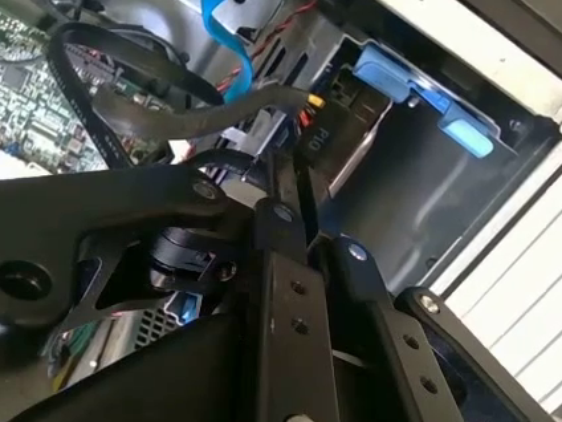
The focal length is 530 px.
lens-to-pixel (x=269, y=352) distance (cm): 7.8
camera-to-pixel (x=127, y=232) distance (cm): 9.7
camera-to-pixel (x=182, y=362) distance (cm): 7.9
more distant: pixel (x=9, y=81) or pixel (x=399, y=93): pixel (x=9, y=81)
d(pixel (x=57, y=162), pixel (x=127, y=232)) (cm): 23.0
